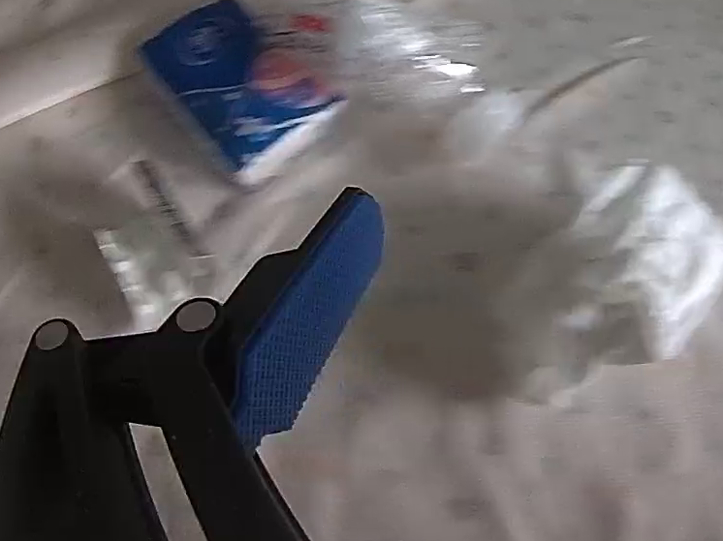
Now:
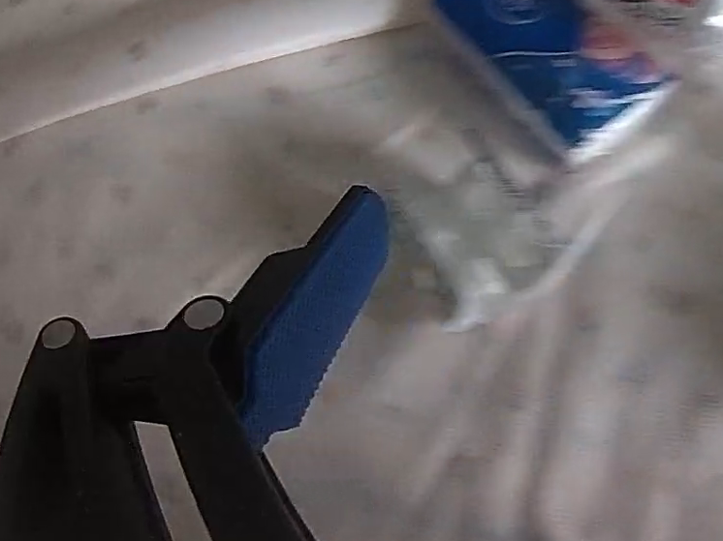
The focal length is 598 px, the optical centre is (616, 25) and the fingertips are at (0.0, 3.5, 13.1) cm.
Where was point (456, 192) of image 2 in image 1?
[154, 216]
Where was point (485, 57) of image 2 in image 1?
[175, 96]
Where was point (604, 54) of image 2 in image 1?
[271, 84]
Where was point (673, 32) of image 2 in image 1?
[326, 58]
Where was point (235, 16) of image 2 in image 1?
[4, 81]
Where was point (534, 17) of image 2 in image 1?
[213, 57]
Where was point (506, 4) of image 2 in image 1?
[193, 47]
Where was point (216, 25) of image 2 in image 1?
out of view
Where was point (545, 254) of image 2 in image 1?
[221, 266]
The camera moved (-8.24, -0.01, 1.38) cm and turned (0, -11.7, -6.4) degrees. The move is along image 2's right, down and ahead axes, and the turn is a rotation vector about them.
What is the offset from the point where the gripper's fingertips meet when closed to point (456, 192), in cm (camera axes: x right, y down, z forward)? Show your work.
Match in image 1: (154, 216)
Lens distortion: too large to triangulate
Depth ≈ 16.7 cm
Right of the camera ≈ -4.7 cm
Down from the camera ≈ 4.9 cm
Offset = (right, down, depth) - fingertips = (-4.7, 4.9, 16.7) - (0.0, 3.5, 13.1) = (-4.7, 1.4, 3.6) cm
Between the fingers? no
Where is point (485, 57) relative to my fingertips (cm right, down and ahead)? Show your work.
Match in image 1: (175, 96)
Lens distortion: too large to triangulate
Depth ≈ 18.6 cm
Right of the camera = (x - centre x) · depth / focal length = (485 - 616) · 18.6 / 598 = -4.1 cm
Down from the camera = (y - centre y) · depth / focal length = (57 - 25) · 18.6 / 598 = 1.0 cm
Offset = (right, down, depth) - fingertips = (-4.1, 1.0, 18.6) - (0.0, 3.5, 13.1) = (-4.1, -2.5, 5.5) cm
Between the fingers? no
